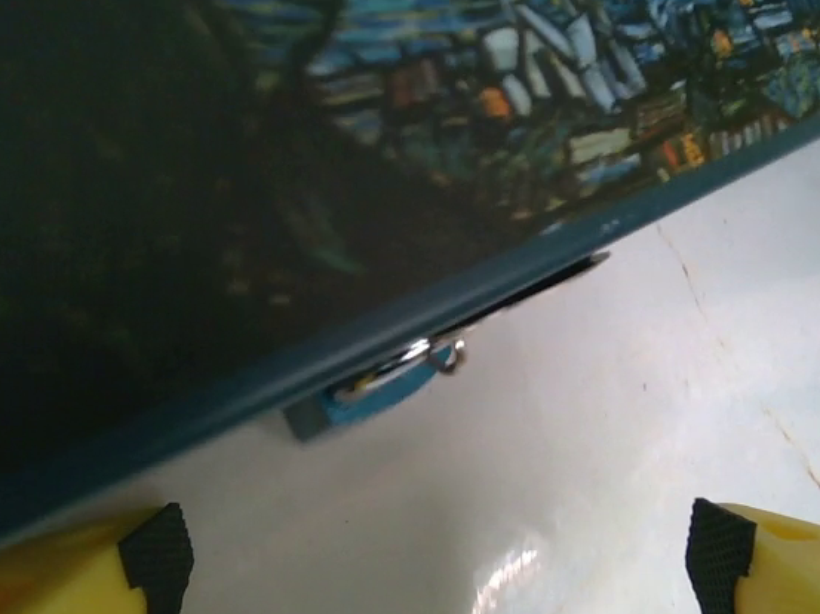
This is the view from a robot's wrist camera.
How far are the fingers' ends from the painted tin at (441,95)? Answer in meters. 0.07 m.
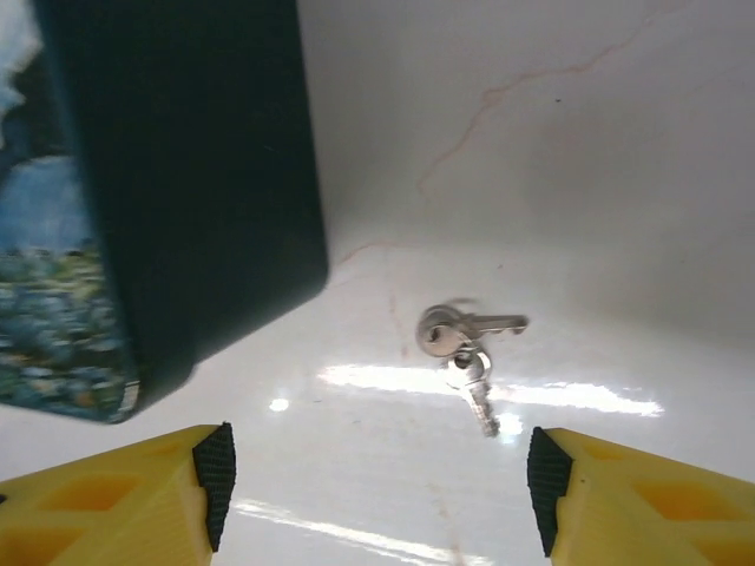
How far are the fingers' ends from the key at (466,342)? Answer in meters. 0.05 m.
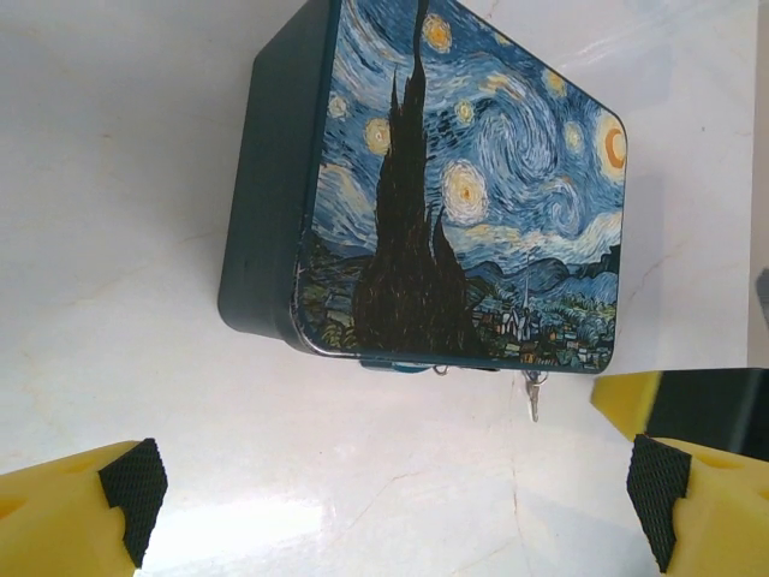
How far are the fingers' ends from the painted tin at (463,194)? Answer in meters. 0.10 m.
